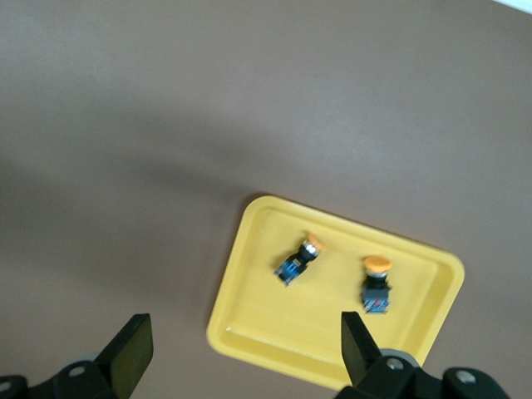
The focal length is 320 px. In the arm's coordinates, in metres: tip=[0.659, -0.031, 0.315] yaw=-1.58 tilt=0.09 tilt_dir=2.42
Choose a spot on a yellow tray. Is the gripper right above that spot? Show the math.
Yellow tray: pixel (278, 327)
Spot straight below the gripper: (270, 205)
Offset right in the image: about 0.010 m
Offset up in the image: about -0.207 m
Image right, in the arm's axes = (cos(yaw), sin(yaw)) = (cos(-1.58), sin(-1.58)) = (-0.009, -1.000)
Image up, in the arm's axes = (-sin(yaw), cos(yaw)) = (1.000, -0.009)
Move = offset right * image right + offset up * image up = 0.010 * (-0.009, -1.000) + (-0.207) * (1.000, -0.009) = (-0.207, -0.008) m
Goal = tip + move = (0.659, -0.031) + (-0.207, -0.008) = (0.452, -0.039) m
Distance to move = sqrt((-0.207)^2 + (-0.008)^2) = 0.207 m
Lined up (within 0.02 m)? 0.207 >= 0.02, so no
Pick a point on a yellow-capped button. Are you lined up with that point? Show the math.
Yellow-capped button: pixel (379, 265)
Spot straight below the gripper: (270, 205)
Offset right in the image: about 0.155 m
Offset up in the image: about -0.088 m
Image right, in the arm's axes = (cos(yaw), sin(yaw)) = (cos(-1.58), sin(-1.58)) = (-0.009, -1.000)
Image up, in the arm's axes = (-sin(yaw), cos(yaw)) = (1.000, -0.009)
Move = offset right * image right + offset up * image up = 0.155 * (-0.009, -1.000) + (-0.088) * (1.000, -0.009) = (-0.089, -0.154) m
Goal = tip + move = (0.659, -0.031) + (-0.089, -0.154) = (0.570, -0.185) m
Distance to move = sqrt((-0.089)^2 + (-0.154)^2) = 0.178 m
Lined up (within 0.02 m)? 0.178 >= 0.02, so no
